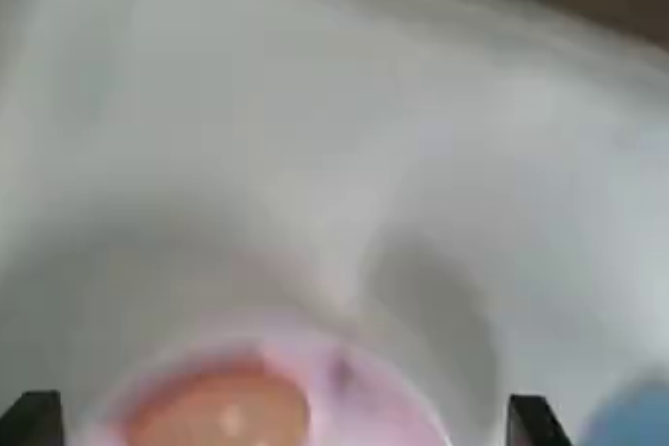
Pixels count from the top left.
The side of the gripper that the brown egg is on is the left.
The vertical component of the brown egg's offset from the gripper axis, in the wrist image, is 0.038 metres down.
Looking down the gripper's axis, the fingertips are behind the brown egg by 0.065 metres.
